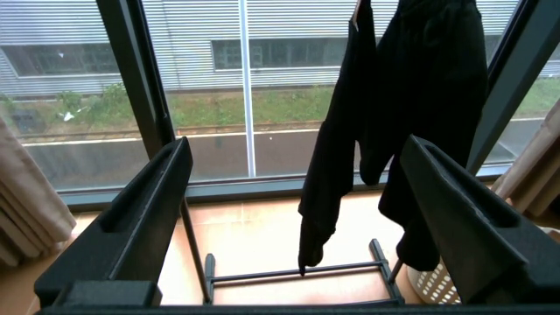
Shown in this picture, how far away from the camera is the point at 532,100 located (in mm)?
1255
